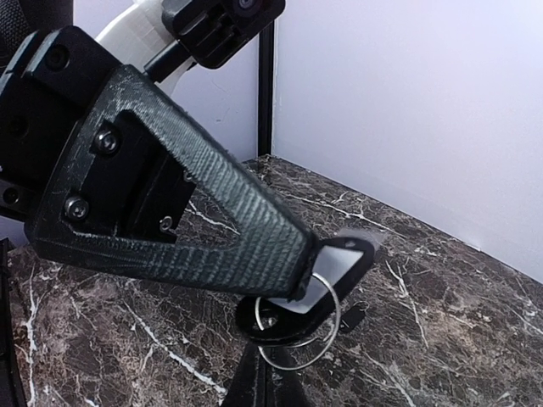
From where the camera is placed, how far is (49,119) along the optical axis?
0.228 ft

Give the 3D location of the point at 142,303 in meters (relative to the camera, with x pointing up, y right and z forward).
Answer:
(-0.135, -0.163, 0.354)

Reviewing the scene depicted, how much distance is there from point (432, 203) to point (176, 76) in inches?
22.74

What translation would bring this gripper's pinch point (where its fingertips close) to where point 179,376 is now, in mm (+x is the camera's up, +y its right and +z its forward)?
(-136, -92, 176)

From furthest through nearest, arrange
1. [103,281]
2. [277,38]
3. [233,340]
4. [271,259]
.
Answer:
[277,38] → [103,281] → [233,340] → [271,259]

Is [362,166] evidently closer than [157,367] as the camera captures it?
No

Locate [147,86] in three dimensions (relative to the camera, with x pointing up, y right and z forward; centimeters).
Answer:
(3.4, -3.3, 7.4)

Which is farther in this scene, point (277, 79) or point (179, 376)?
point (277, 79)

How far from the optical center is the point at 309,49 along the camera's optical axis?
63.6 cm

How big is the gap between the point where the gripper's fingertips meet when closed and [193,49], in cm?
11.7

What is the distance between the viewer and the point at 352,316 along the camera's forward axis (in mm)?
343

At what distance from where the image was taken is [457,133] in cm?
45.3

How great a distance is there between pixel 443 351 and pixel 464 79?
45.1 cm

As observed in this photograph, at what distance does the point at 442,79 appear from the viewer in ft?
1.438

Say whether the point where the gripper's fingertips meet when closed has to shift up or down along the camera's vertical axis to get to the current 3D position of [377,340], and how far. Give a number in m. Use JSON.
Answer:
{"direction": "down", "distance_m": 0.116}

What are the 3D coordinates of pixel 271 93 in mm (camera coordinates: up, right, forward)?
(310, 24, 775)

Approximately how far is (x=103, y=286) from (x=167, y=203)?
360 millimetres

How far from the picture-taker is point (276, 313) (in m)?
0.068

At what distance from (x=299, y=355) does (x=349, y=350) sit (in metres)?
0.061

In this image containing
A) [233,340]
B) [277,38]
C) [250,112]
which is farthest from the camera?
[250,112]

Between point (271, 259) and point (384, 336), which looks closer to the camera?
point (271, 259)

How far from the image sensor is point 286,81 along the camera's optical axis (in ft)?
2.387

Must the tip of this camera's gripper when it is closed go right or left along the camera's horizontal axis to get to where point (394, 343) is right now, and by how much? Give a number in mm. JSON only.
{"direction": "right", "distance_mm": 161}

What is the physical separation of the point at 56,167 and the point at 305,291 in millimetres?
80

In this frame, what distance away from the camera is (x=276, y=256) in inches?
2.36

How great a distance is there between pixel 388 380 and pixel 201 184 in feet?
1.056

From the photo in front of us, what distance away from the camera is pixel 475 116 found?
16.33 inches
